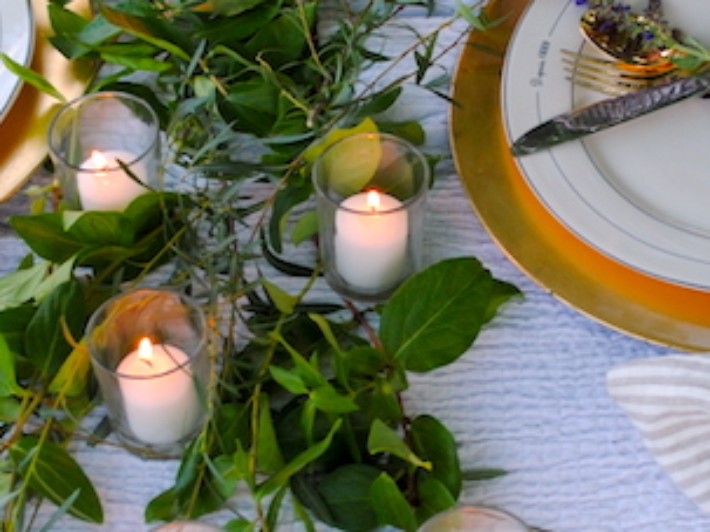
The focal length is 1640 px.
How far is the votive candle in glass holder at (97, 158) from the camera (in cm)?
84.0
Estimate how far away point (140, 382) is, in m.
0.749
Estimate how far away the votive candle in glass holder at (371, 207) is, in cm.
80.2
